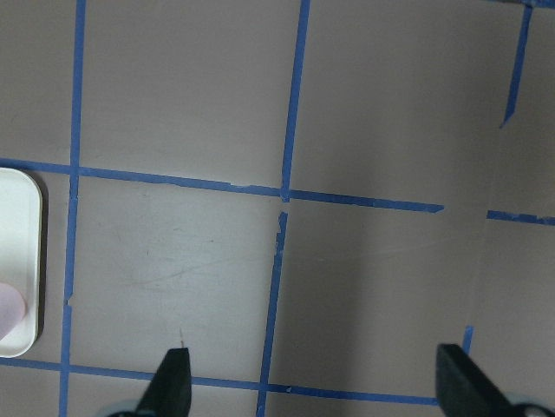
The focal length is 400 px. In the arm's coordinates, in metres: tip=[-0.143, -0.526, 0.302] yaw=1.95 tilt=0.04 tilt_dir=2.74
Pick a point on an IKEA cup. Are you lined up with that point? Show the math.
IKEA cup: pixel (12, 304)
Spot straight below the gripper: (286, 236)
Gap right in the picture ≈ -0.310 m
Gap up in the picture ≈ -0.068 m
Picture right, in the arm's axes = (cos(yaw), sin(yaw)) = (cos(1.95), sin(1.95)) = (-0.370, 0.929)
Picture up, in the arm's axes = (-sin(yaw), cos(yaw)) = (-0.929, -0.370)
Move = gap right × picture right + gap up × picture up = -0.310 × (-0.370, 0.929) + (-0.068) × (-0.929, -0.370) = (0.178, -0.263) m
Target = tip + move = (-0.143, -0.526) + (0.178, -0.263) = (0.035, -0.789) m
Length of the move = √(0.178² + (-0.263)²) = 0.318 m
Lined up (within 0.02 m)? 0.318 ≥ 0.02, so no
